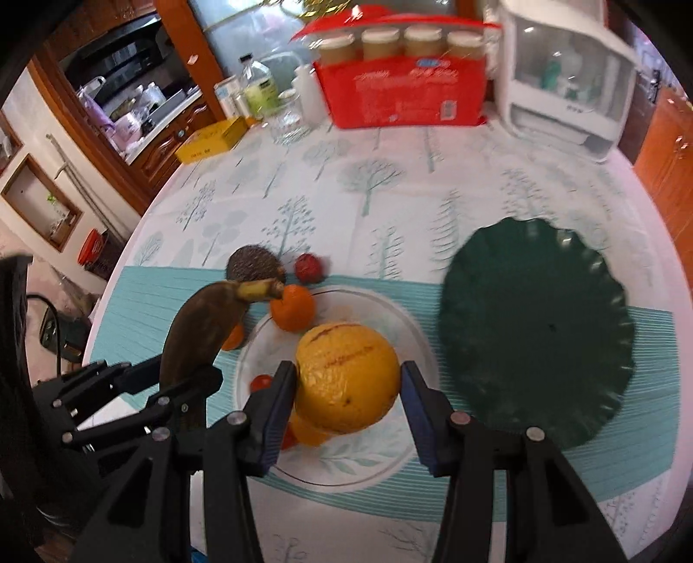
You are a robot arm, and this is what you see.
### Please tell me the depth of the red fruit as seen from the camera. (in centimeters) No need to be exact. Don't use digits.
Twenty-seven centimetres

### Would the red fruit make it through a 7 centimetres-wide passage? Yes or no?
Yes

### Between the empty dark green scalloped plate near (537, 342) and the red carton near (403, 95), what's the distance? (in centimeters) No need to be exact. Don't use digits.
Forty-one centimetres

### Who's closer to the camera, the empty dark green scalloped plate near (537, 342) or the red carton?
The empty dark green scalloped plate

### What's the distance from my viewpoint to the white plate near (390, 455)? (in centimeters) No need to be exact. Don't use digits.
Twenty centimetres

